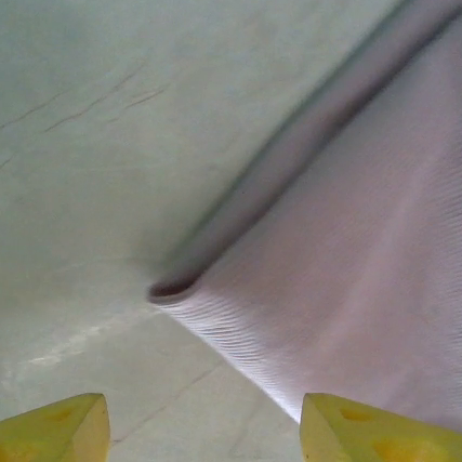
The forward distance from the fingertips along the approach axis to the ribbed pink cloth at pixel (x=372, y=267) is 6 centimetres.
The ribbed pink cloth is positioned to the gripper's right.
